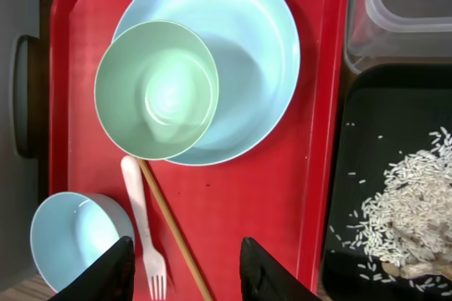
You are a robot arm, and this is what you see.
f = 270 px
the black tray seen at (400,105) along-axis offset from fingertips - 144 mm
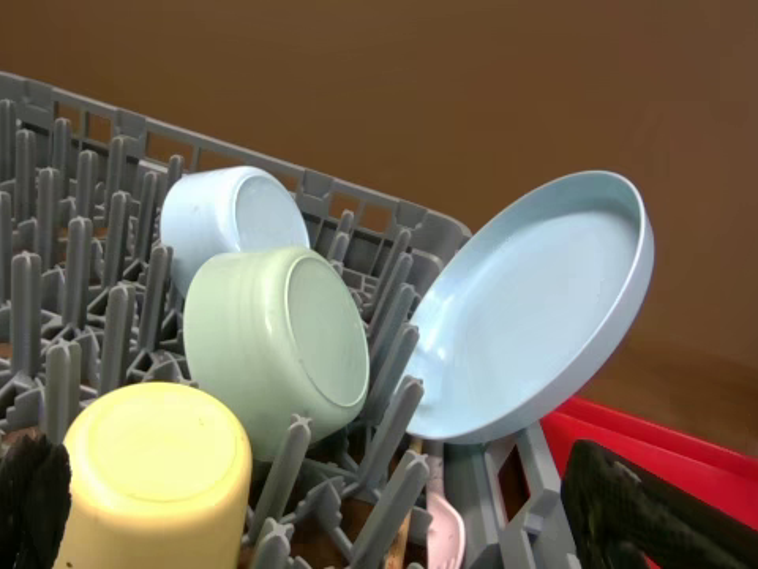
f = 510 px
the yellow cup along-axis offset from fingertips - 46 mm
